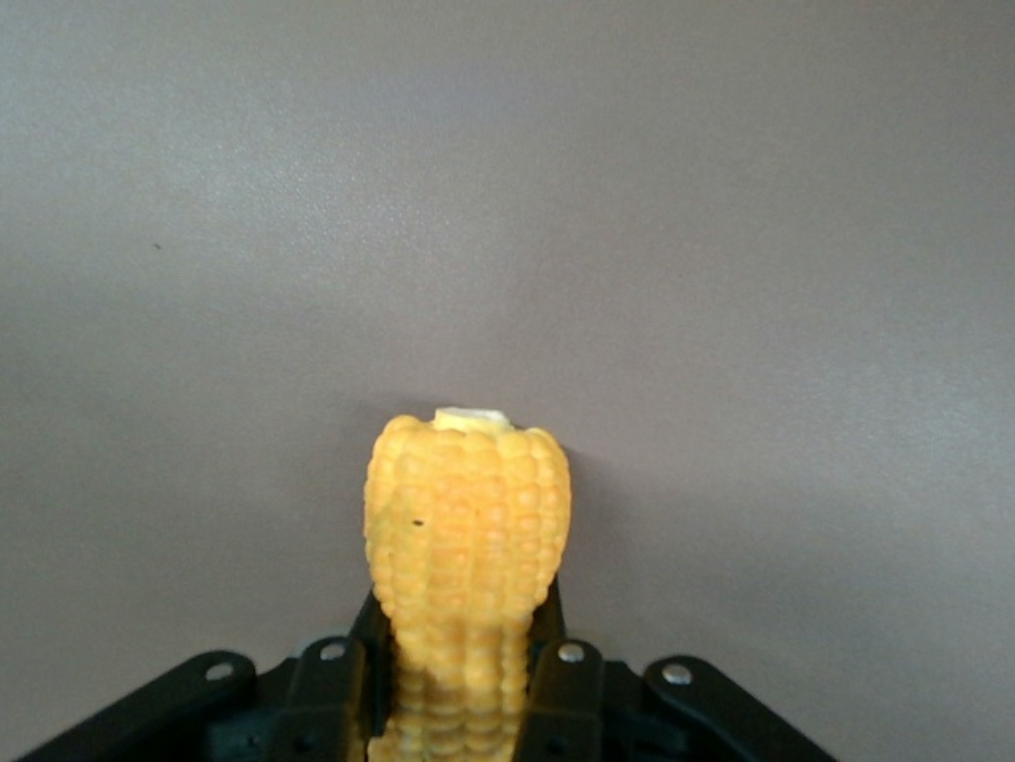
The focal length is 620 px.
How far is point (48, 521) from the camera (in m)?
0.176
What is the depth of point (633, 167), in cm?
16.5
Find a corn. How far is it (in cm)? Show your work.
Location: (467, 511)
Opposite edges: (375, 584), (549, 584)
Size in pixels = 549 - 375 = 174 px
Real size ~ 3.7 cm
Distance = focal length * real size / size in pixels = 620 * 3.7 / 174 = 13.2 cm
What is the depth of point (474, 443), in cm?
13.1
